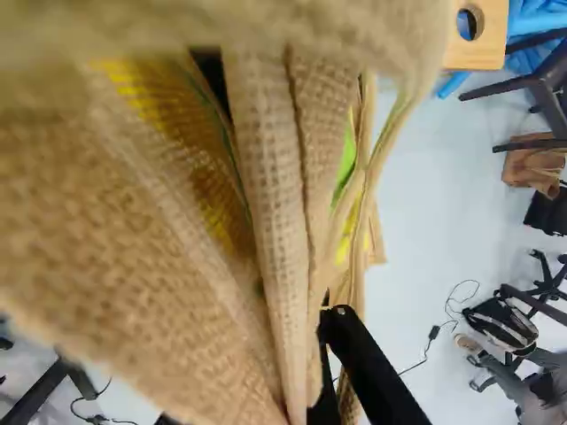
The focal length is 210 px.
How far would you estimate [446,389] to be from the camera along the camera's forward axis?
194.6 cm

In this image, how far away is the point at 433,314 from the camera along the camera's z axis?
1.651 m

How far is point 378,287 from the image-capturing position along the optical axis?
1.499 metres

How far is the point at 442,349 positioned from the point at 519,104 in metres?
1.891

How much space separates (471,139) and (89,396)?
3.065 m

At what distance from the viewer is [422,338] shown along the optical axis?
1.707 m

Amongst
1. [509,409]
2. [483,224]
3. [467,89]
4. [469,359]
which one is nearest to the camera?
[467,89]

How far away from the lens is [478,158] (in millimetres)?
1343

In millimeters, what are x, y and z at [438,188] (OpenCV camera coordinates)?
(940, -209, 1356)

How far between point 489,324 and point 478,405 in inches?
52.68

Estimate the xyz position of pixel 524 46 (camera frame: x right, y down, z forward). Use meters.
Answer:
(1.252, -0.935, 1.062)

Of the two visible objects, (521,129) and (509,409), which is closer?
(521,129)

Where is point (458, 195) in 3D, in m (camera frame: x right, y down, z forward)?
(1.103, -0.169, 1.393)

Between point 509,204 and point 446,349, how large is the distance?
1.269 meters

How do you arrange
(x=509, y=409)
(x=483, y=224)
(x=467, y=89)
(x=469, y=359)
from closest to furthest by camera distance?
(x=467, y=89)
(x=483, y=224)
(x=469, y=359)
(x=509, y=409)

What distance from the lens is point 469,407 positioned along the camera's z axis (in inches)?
82.27

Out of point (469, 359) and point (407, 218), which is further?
point (469, 359)

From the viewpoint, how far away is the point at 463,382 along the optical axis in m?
1.953

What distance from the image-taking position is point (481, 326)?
63.10 inches

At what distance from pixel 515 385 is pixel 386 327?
0.942 metres

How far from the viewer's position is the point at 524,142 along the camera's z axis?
46.82 inches

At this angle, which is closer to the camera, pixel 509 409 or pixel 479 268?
pixel 479 268

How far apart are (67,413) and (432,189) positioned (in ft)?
9.827
